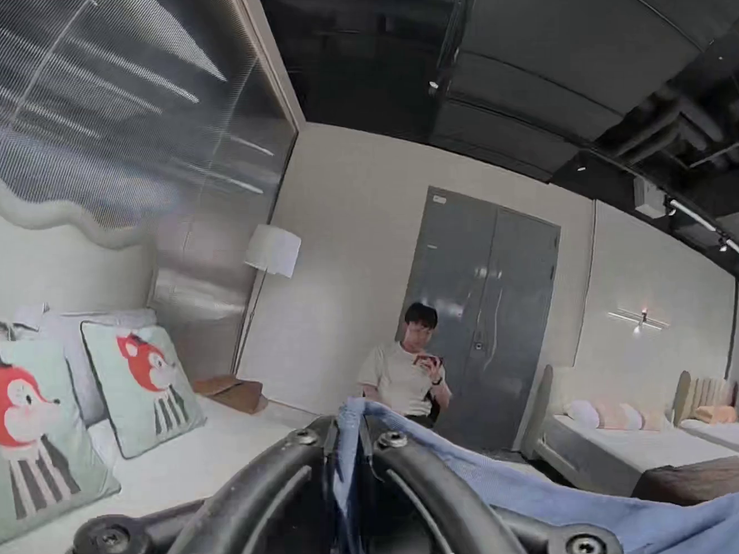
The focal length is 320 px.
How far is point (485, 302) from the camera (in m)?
2.808
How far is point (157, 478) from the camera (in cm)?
62.6
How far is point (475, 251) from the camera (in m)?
2.846
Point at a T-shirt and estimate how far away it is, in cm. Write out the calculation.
Pixel: (391, 370)
Edge pixels: (369, 354), (430, 403)
Apparent size = sqrt((430 - 369)**2 + (403 - 354)**2) = 78 px
Physical size ~ 47.1 cm
Distance = focal length * physical size / apparent size = 320 * 47.1 / 78 = 193.2 cm
